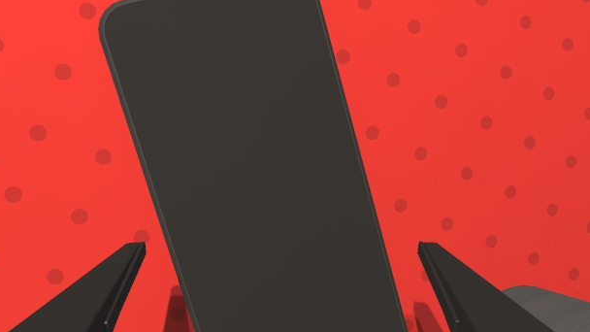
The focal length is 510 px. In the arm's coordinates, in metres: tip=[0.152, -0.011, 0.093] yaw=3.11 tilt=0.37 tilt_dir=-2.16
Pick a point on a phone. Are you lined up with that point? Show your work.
Phone: pixel (257, 184)
Going straight down, the gripper lands at: (264, 224)
Error right in the picture ~ -0.002 m
Error up in the picture ~ 0.013 m
Picture right, in the arm's axes = (cos(yaw), sin(yaw)) = (cos(3.11), sin(3.11)) = (-1.000, 0.032)
Picture up, in the arm's axes = (-sin(yaw), cos(yaw)) = (-0.032, -1.000)
Move = error right * picture right + error up * picture up = -0.002 * (-1.000, 0.032) + 0.013 * (-0.032, -1.000) = (0.002, -0.013) m
Goal = tip + move = (0.152, -0.011) + (0.002, -0.013) = (0.154, -0.024) m
Length of the move = sqrt(0.002**2 + (-0.013)**2) = 0.013 m
Lined up (within 0.02 m)? 0.013 < 0.02, so yes
